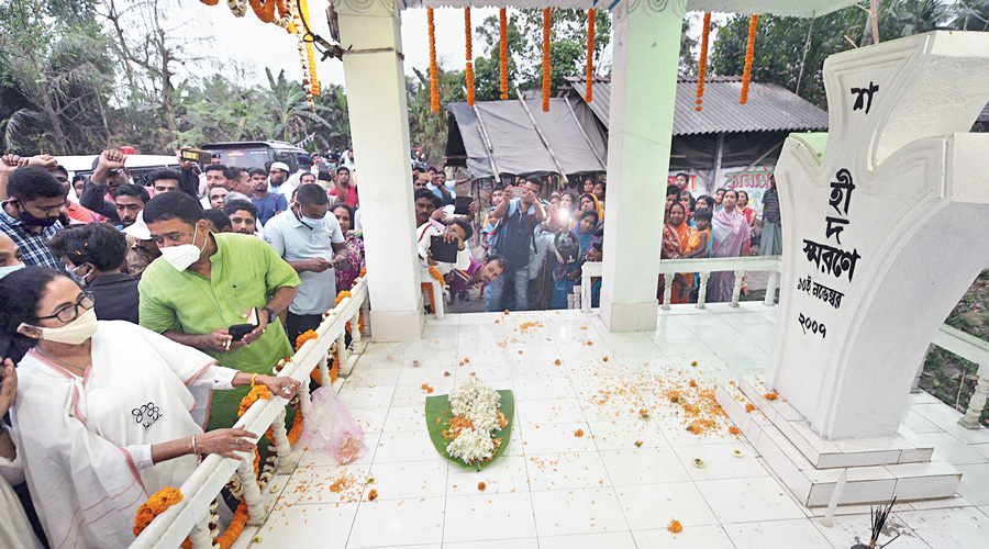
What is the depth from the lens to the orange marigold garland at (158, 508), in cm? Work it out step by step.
Opposite edges: (133, 528), (179, 489)
Actual size across the view: about 21.4 cm
Apparent size = sqrt((179 - 133)^2 + (528 - 489)^2) = 60 px
Focal length: about 410 px
Depth = focal length * actual size / apparent size = 410 * 21.4 / 60 = 146.2 cm
